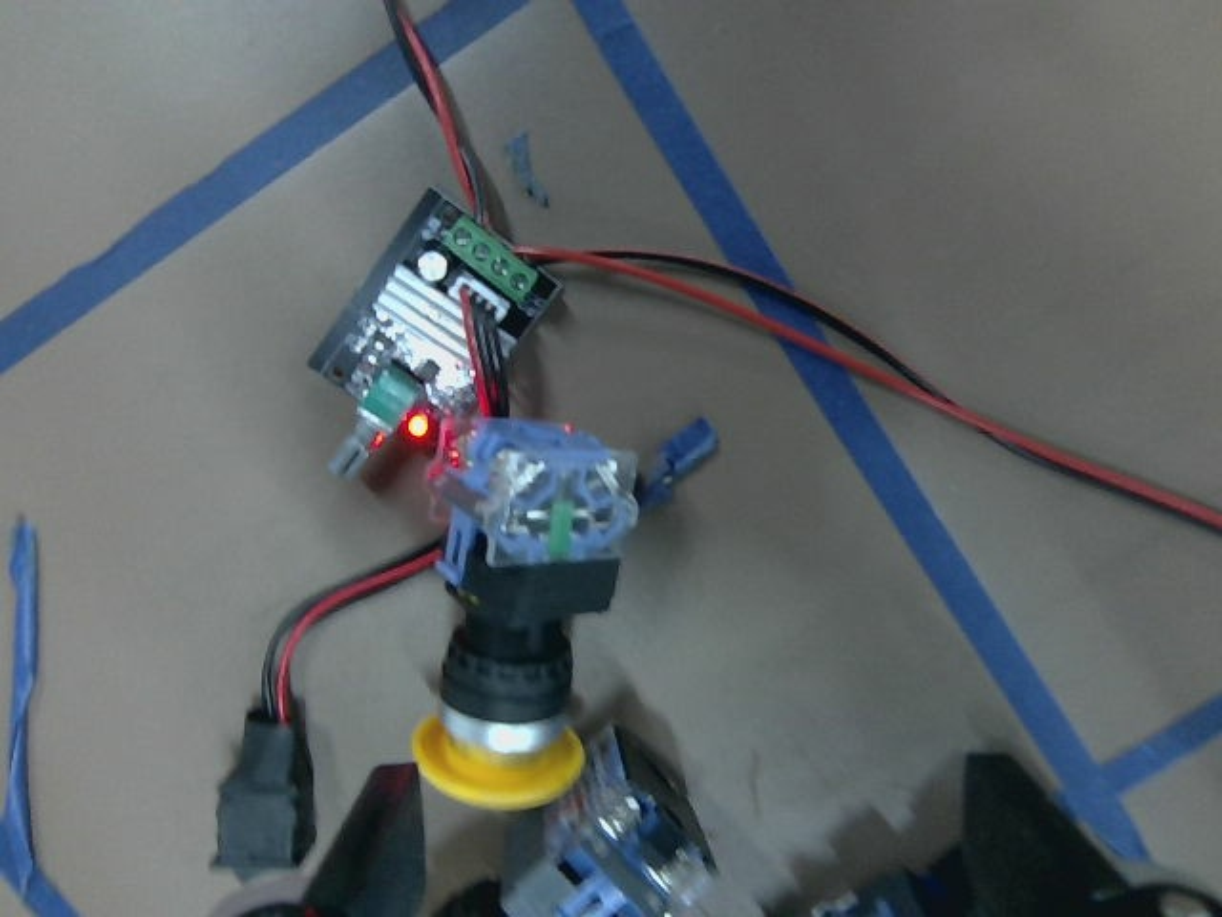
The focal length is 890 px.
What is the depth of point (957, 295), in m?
0.21
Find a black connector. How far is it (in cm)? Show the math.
Location: (264, 810)
Edges: (263, 869), (273, 719)
Size in pixels = sqrt((273 - 263)^2 + (869 - 719)^2) = 150 px
Physical size: about 3.6 cm
Depth = focal length * physical size / size in pixels = 890 * 3.6 / 150 = 21.4 cm
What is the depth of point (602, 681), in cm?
22.2
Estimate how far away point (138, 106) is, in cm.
20.1
